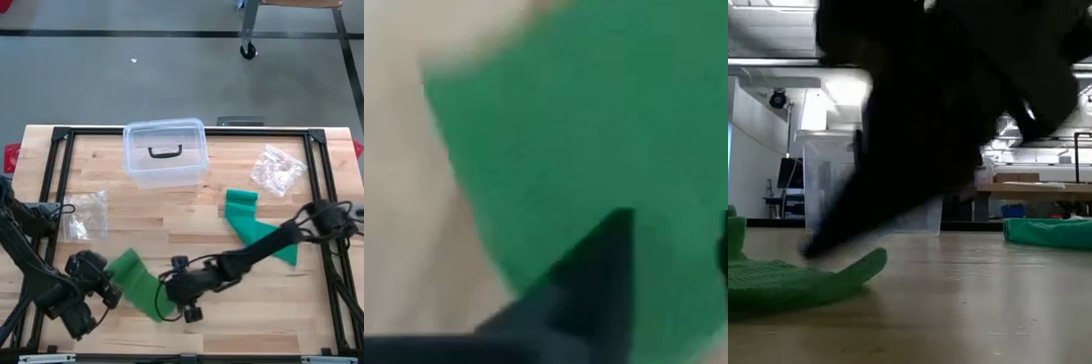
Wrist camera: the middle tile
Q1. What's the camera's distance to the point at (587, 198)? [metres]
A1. 0.120

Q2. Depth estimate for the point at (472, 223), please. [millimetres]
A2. 132

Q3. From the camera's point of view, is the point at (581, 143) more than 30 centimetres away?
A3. No.

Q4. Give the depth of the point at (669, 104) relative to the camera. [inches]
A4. 4.8

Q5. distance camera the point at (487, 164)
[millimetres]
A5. 130

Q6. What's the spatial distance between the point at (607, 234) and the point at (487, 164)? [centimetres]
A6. 4.8

